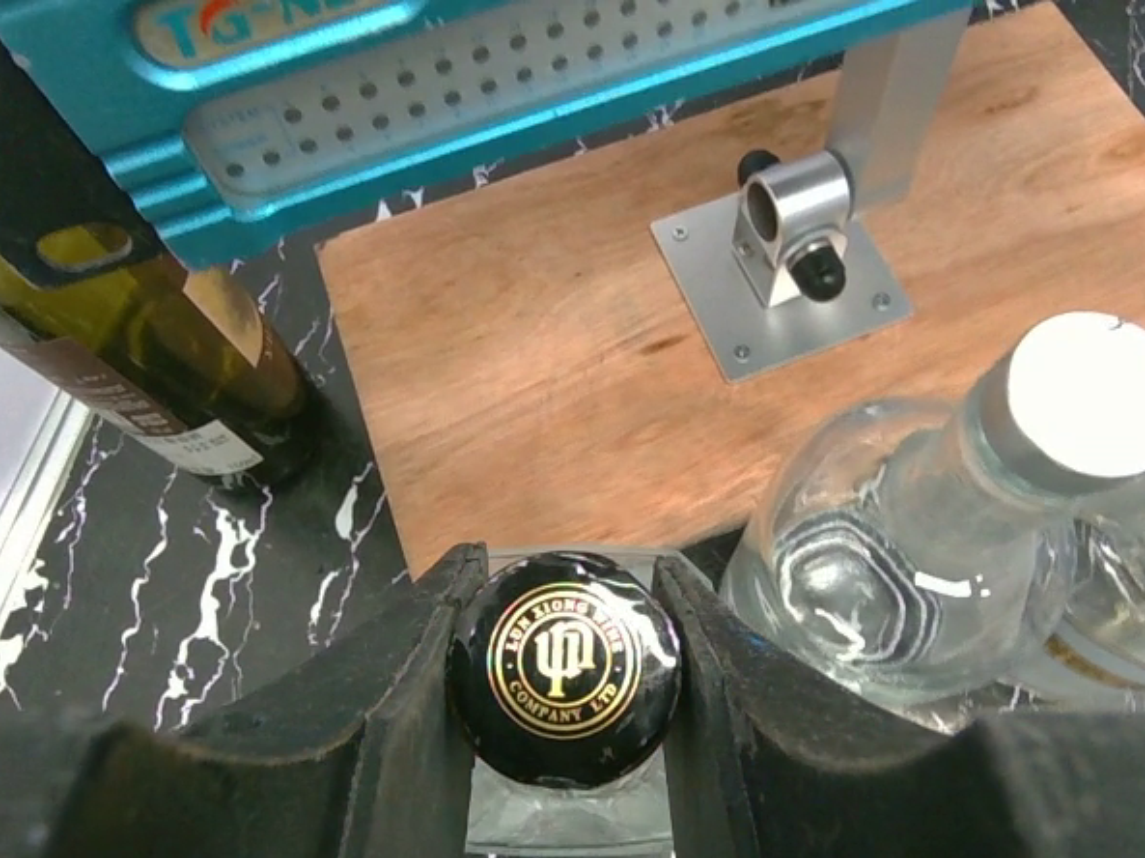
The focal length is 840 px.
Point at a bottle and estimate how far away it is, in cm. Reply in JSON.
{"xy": [900, 565], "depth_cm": 22.1}
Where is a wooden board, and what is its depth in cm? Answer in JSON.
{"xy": [564, 433], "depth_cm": 39.9}
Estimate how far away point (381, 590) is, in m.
0.391
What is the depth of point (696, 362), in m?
0.408
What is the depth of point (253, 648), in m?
0.385
